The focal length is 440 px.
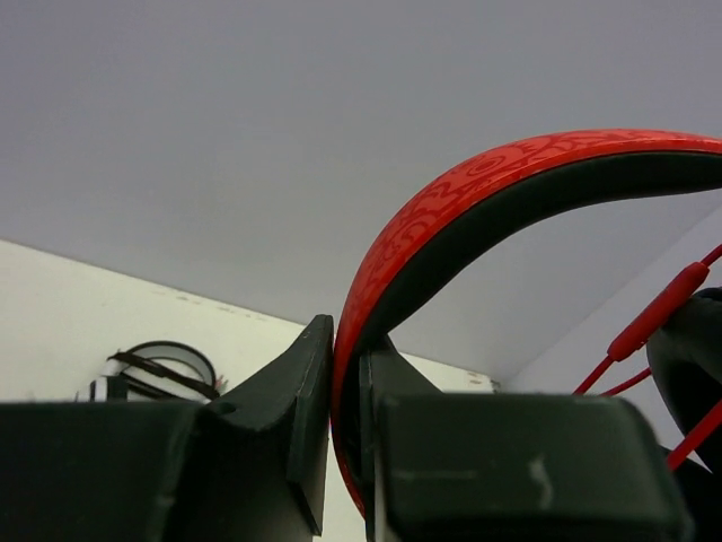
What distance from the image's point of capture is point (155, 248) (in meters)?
0.718

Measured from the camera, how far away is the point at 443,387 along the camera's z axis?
0.917m

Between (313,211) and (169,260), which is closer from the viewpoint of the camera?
(313,211)

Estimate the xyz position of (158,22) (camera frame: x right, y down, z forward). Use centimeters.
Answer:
(-23.3, -28.8, 49.3)

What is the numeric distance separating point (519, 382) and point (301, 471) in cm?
99.0

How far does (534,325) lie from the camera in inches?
34.47

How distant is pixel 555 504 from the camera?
29 millimetres

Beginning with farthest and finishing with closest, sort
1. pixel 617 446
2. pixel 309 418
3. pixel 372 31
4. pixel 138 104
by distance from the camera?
pixel 138 104 → pixel 372 31 → pixel 309 418 → pixel 617 446

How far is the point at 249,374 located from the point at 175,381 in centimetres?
14.8

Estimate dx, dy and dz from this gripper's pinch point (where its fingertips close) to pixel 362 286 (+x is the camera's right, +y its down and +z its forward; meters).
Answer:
(0.005, -0.014, -0.040)

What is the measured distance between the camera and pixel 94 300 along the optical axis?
692 millimetres

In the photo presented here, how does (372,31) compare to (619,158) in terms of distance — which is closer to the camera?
(619,158)

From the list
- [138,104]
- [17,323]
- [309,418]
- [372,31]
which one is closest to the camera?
[309,418]

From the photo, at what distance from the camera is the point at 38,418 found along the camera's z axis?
0.034 m

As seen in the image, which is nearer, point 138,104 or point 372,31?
point 372,31

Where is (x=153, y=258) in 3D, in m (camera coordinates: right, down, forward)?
(-0.350, -0.031, 0.731)

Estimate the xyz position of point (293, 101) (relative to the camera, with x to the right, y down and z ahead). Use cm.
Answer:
(-8.9, -22.3, 55.8)

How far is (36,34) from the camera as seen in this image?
49.9 cm

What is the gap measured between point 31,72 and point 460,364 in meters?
0.871

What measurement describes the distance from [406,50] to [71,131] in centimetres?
44.9

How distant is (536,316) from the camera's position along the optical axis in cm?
85.6

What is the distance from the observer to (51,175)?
2.039 ft

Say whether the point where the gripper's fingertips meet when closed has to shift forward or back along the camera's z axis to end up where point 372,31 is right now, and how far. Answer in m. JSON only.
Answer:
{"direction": "forward", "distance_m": 0.355}

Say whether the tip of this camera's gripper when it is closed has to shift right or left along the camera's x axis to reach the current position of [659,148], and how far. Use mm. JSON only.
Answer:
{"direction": "right", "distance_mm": 70}

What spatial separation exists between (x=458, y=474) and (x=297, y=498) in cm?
5.0

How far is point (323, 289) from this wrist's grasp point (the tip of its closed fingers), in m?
0.646

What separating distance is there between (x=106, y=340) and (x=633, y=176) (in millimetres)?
729
